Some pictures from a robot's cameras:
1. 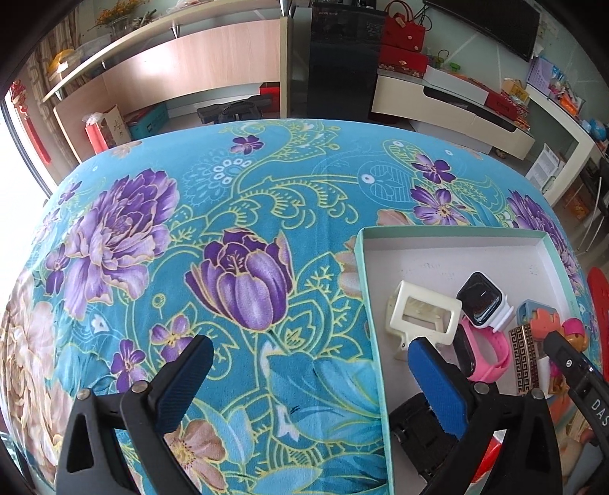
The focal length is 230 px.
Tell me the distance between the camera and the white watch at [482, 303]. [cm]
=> Its depth is about 13.5 cm.
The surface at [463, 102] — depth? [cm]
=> About 86.6 cm from the camera.
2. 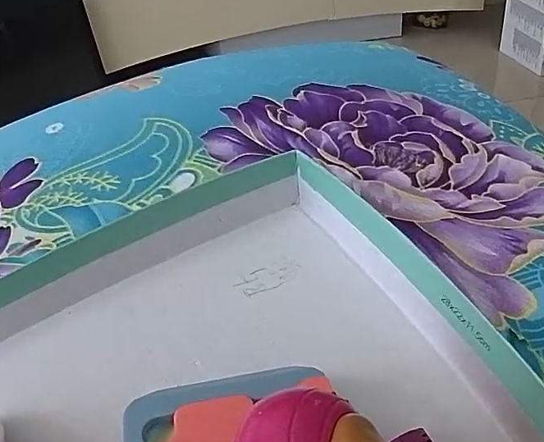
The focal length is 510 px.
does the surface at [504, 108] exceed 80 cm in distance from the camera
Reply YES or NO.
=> NO
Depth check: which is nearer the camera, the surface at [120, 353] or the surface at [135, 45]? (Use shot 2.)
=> The surface at [120, 353] is nearer.
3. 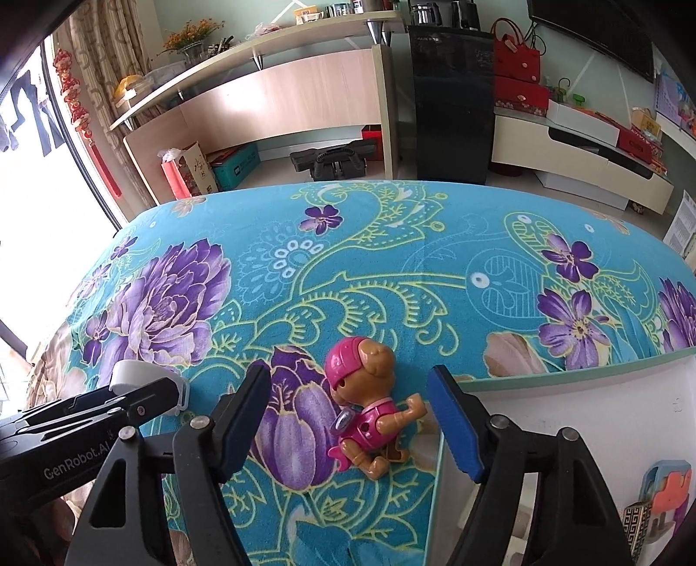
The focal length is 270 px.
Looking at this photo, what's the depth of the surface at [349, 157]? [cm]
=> That's 91.1 cm.
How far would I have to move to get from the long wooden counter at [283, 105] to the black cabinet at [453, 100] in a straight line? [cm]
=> Best guess: 81.6 cm.
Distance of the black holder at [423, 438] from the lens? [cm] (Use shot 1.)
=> 10.3 cm.
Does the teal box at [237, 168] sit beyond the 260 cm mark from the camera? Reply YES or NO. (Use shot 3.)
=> NO
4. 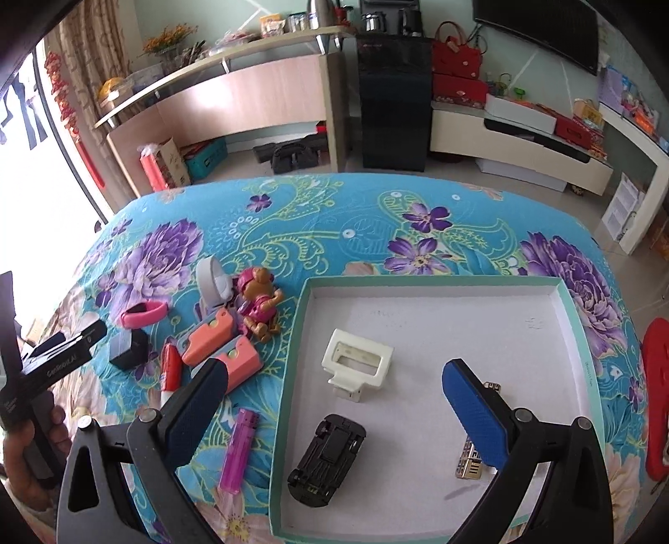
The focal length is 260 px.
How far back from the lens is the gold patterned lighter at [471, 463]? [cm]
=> Looks like 13.8 cm.
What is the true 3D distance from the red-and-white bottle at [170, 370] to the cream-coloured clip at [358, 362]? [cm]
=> Straight line: 18.7 cm.
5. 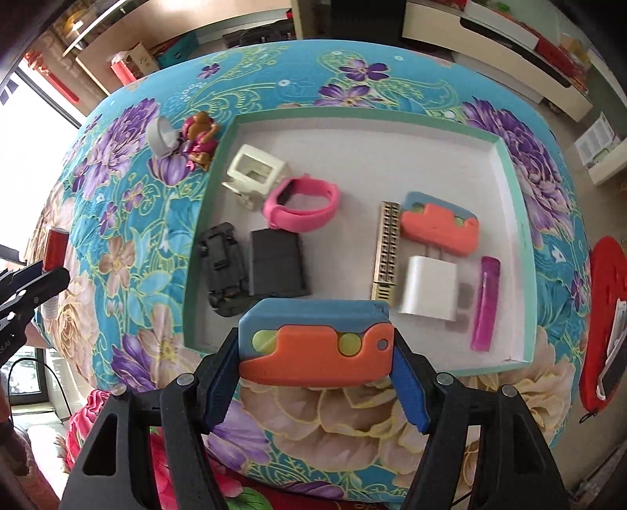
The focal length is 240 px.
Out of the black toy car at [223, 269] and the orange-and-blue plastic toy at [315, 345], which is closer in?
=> The orange-and-blue plastic toy is nearer the lens.
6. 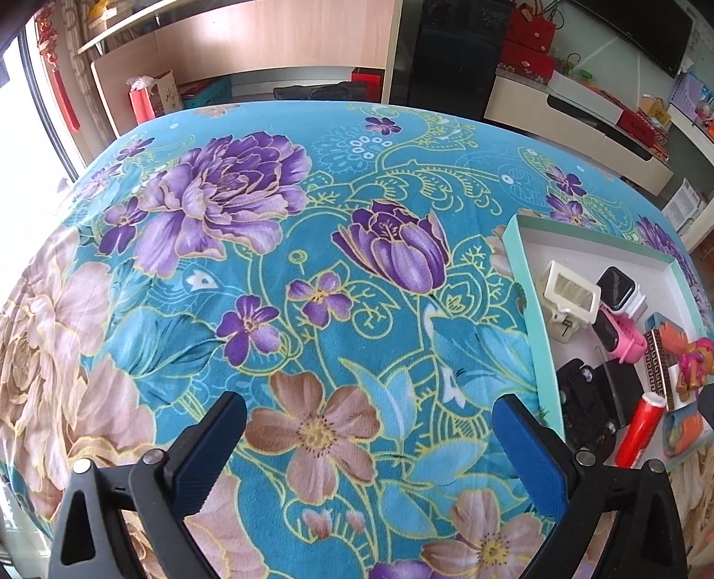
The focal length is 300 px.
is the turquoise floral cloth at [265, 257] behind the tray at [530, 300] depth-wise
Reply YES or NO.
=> YES
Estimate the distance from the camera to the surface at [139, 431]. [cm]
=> I'd say 13.8 cm.
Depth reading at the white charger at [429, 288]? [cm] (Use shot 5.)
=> 15.4 cm.
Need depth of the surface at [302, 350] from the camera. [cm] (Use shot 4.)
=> Roughly 22.9 cm from the viewpoint.
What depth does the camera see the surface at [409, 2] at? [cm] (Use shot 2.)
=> Somewhere near 151.2 cm.
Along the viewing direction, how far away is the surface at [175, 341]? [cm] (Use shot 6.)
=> 17.4 cm, roughly.
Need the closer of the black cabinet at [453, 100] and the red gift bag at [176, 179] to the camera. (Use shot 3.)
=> The black cabinet is nearer.
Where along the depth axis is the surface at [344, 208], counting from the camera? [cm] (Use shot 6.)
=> About 24.8 cm.
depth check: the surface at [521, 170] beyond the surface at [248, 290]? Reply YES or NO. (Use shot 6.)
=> YES
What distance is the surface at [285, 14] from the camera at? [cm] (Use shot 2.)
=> I'd say 136.3 cm.
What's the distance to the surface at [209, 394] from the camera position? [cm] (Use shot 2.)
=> The camera is 15.6 cm from the surface at [209, 394].
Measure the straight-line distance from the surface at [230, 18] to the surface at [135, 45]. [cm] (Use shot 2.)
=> About 26.2 cm.
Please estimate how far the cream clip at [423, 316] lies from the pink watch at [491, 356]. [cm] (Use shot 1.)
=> Roughly 9.3 cm in a straight line.
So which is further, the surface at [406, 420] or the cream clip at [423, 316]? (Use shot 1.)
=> The cream clip at [423, 316] is the more distant one.
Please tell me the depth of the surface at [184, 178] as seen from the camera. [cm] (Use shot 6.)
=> Depth: 26.9 cm.
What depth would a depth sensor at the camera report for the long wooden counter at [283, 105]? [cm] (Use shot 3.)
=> I'd estimate 105.8 cm.
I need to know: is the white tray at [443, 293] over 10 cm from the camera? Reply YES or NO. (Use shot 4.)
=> YES
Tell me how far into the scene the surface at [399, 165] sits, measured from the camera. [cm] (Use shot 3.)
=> Roughly 115.6 cm from the viewpoint.
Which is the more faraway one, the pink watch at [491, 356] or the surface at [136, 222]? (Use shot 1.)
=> That's the surface at [136, 222].
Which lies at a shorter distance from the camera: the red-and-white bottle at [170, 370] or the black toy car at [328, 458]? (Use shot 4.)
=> The black toy car, it seems.
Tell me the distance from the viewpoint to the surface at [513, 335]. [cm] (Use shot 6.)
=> Its depth is about 18.9 cm.
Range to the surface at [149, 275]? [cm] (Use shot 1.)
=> 17.9 cm.
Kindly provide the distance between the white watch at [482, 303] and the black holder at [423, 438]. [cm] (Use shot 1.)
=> Around 10.2 cm, point to point.
